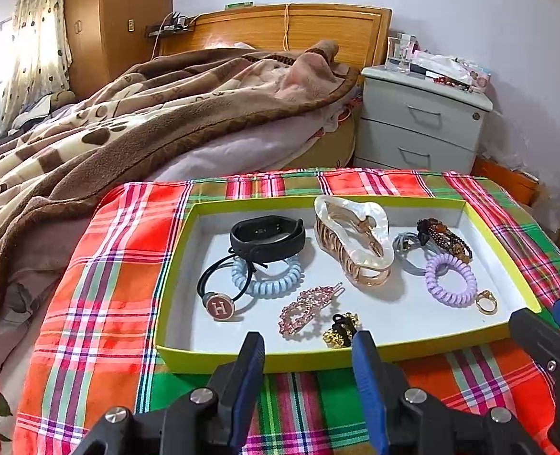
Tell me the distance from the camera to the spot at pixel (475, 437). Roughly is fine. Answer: The camera is separated from the spot at pixel (475, 437) by 5 centimeters.
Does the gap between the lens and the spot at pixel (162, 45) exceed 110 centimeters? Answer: yes
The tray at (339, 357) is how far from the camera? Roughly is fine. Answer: The scene depth at the tray at (339, 357) is 15 centimeters.
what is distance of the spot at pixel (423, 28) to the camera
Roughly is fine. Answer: The image puts the spot at pixel (423, 28) at a depth of 95 centimeters.
